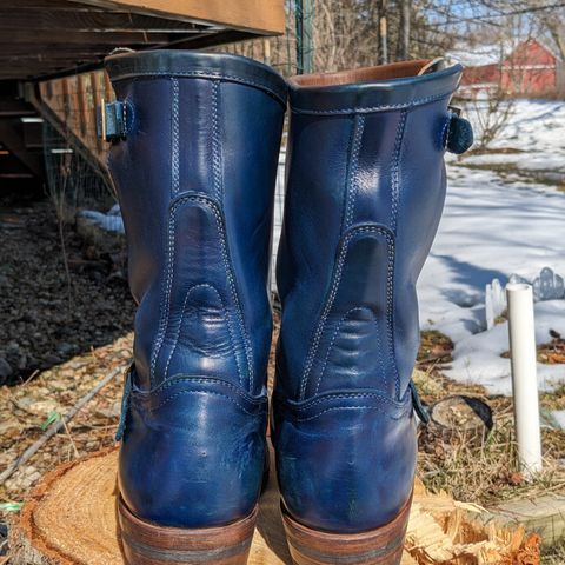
- Compute the real length of the boot shaft seen at (359, 224). Measure in centimetres.
- 18.5 cm
- Could you estimate how far the boot shaft seen at (359, 224) is from the camera? Measure in centimetres.
- 63.1 cm
